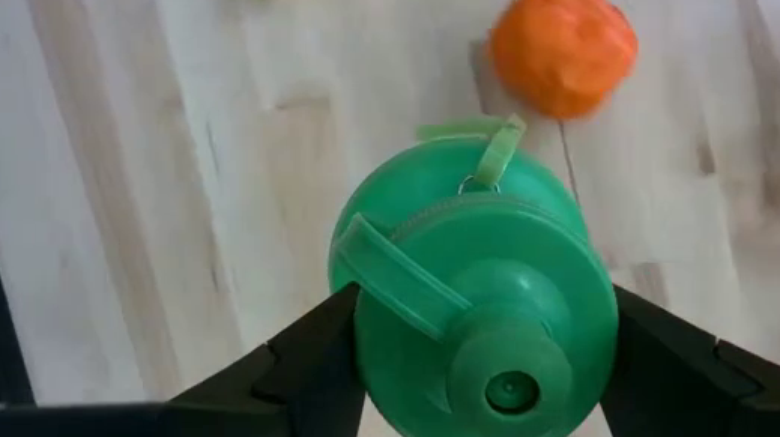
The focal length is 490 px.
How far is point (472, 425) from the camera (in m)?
0.068
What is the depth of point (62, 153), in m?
0.300
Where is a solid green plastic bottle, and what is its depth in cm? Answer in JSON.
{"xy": [474, 329], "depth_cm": 6.9}
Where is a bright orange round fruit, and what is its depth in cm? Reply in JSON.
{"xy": [562, 44], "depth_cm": 23.2}
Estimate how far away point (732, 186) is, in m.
0.296
